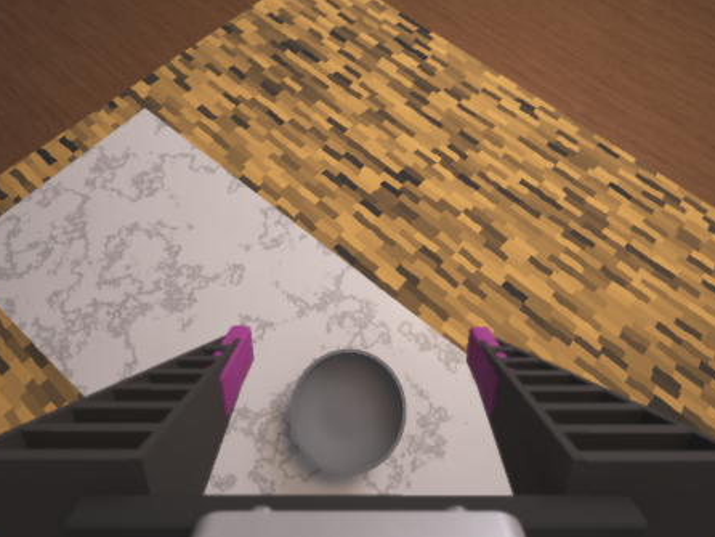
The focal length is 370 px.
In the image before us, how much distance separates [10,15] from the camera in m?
1.54

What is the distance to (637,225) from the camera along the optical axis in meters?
0.39

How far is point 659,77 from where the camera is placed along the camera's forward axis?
59.22 inches

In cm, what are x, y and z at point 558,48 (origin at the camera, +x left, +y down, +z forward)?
(-87.8, -95.6, 154.6)

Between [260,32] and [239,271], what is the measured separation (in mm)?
326

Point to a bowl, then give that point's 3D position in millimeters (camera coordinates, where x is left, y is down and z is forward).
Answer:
(348, 412), at (7, 123, 318)

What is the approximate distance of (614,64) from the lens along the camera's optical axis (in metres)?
1.52

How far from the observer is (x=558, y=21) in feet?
5.25

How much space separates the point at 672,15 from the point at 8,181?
2.47 meters

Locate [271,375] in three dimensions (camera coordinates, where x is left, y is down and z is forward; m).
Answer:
(0.075, 0.095, 0.331)

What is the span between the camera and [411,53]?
1.511ft

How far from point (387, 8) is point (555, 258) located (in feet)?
1.30

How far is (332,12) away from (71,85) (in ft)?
4.83

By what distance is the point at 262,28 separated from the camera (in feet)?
1.54

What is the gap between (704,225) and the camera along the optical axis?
0.39 m
